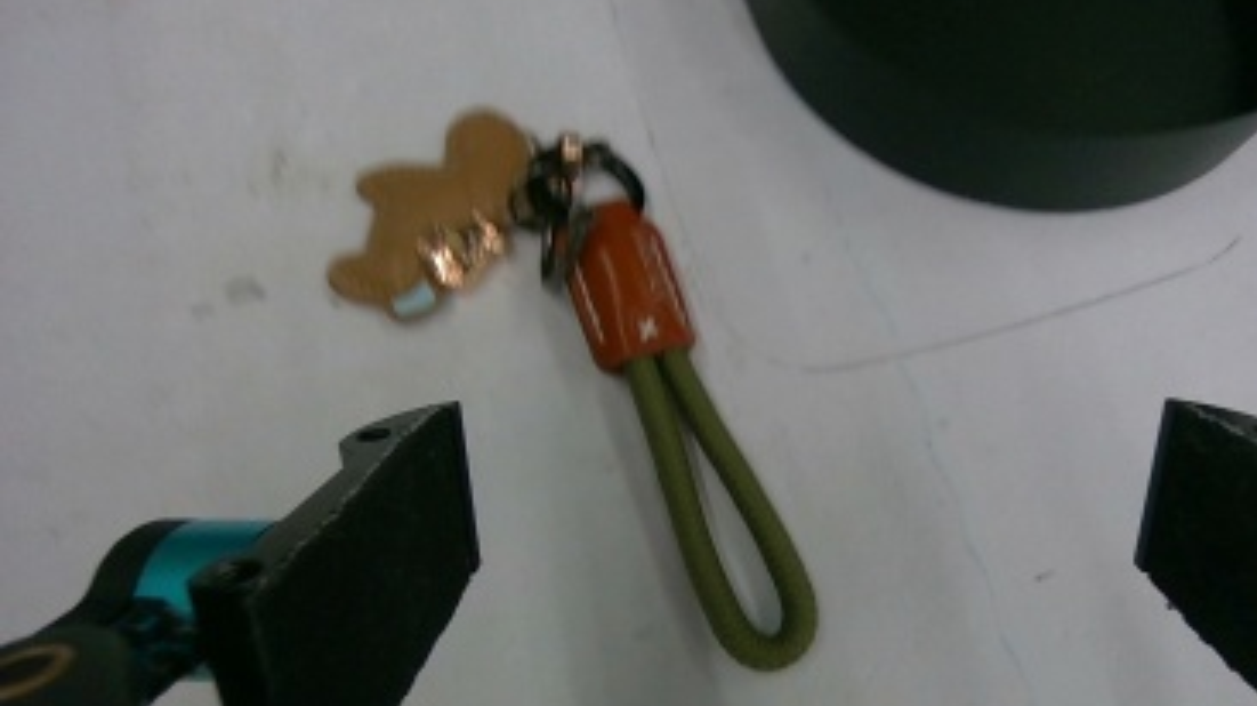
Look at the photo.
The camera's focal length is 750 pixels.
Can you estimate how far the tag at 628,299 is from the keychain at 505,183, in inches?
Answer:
1.9 in
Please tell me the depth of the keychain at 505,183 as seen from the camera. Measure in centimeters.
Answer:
17.6 cm
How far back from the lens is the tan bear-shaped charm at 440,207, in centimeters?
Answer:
17.4 cm
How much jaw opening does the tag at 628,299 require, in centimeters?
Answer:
2.2 cm
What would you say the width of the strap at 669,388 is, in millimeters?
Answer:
19 mm
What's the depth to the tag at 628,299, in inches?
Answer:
6.1 in
